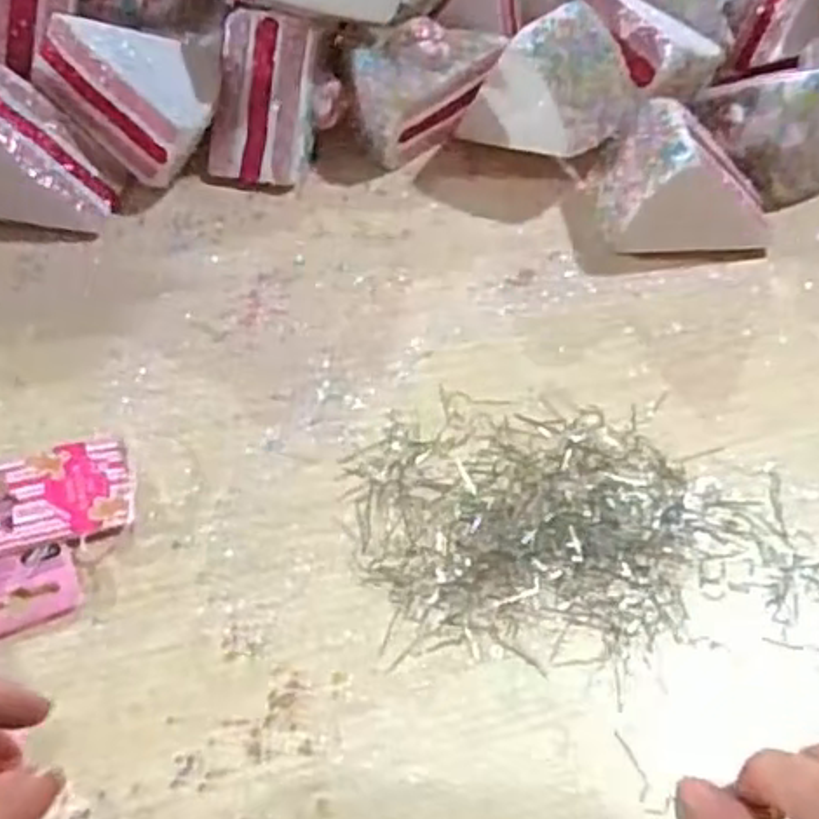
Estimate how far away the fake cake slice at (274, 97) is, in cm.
52.9
